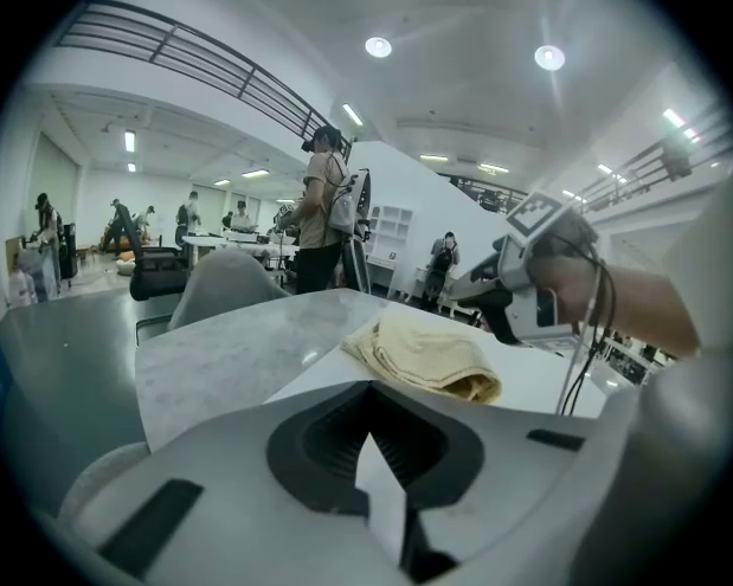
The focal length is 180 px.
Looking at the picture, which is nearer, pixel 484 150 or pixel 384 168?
pixel 384 168

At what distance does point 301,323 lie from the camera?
0.35 meters

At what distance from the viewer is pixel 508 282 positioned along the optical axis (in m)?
0.15

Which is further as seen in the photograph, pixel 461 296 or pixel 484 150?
pixel 484 150

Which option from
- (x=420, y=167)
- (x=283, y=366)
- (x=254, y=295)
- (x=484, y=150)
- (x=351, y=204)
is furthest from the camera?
(x=484, y=150)

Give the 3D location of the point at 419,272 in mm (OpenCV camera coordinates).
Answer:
(1062, -401, 3471)

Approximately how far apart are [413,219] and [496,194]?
3364mm

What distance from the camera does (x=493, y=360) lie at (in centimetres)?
36.1

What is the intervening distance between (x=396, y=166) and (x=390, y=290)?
115.07 inches

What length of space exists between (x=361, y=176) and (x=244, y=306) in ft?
3.28

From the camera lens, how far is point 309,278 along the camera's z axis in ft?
3.62

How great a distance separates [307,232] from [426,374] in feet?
3.46

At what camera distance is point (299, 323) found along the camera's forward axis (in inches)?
13.87

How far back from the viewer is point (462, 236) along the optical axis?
3.40 metres

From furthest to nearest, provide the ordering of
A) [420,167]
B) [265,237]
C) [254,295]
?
[420,167] → [265,237] → [254,295]

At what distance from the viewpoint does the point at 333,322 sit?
0.39m

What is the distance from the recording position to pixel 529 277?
0.444 ft

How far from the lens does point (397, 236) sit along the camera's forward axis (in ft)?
12.49

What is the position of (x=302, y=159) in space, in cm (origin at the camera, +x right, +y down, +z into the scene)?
(-131.9, -276.2, 305.6)

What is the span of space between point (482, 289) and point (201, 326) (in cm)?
43.9

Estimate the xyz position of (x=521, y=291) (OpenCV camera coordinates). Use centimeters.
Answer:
(15.9, -0.1, 15.0)

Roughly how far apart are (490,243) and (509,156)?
503.6 cm

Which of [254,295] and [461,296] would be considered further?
[254,295]
